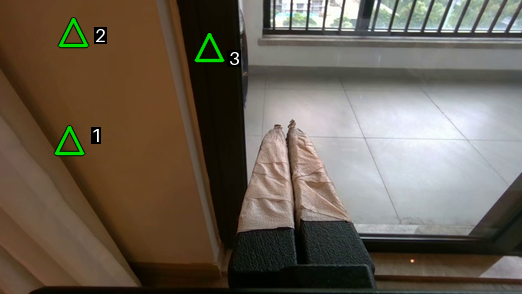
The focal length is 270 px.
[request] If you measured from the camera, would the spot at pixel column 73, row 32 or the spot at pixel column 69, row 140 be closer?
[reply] The spot at pixel column 73, row 32
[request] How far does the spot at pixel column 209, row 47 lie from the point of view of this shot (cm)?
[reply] 41.9 centimetres
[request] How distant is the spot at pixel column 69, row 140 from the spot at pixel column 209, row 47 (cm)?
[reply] 24.4 centimetres
